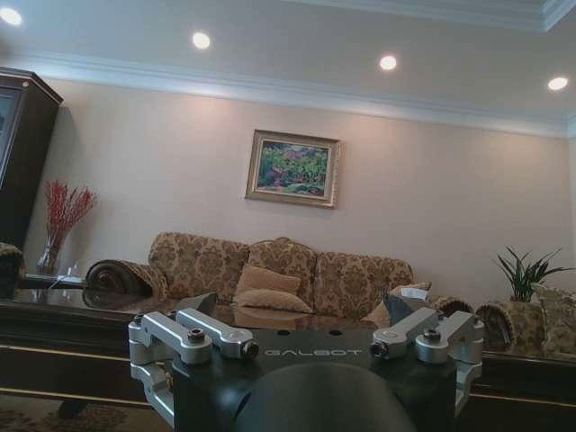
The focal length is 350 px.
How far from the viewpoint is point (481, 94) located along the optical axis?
10.238ft

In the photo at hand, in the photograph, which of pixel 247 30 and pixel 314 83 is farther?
pixel 314 83

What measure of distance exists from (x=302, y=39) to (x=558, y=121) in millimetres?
2600

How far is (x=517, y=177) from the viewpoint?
3.215m

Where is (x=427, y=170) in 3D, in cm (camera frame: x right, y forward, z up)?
(129.9, 318.1, 43.4)

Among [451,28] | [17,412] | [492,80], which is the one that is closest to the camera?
[17,412]

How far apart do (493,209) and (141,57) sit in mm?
3429

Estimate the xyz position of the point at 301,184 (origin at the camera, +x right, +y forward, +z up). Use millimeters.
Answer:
(152, 3086, 293)

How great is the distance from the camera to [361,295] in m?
2.560

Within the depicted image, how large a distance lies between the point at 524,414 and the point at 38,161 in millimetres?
3495

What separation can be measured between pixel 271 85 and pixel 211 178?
41.06 inches

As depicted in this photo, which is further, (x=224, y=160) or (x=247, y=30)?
(x=224, y=160)

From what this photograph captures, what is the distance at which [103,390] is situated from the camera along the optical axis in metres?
0.791

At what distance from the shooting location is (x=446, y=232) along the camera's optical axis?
3.069 metres

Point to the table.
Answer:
(90,314)

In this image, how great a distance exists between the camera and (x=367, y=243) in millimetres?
3017

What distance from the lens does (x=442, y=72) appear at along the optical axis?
289.0 cm

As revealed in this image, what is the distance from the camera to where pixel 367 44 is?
8.741 ft
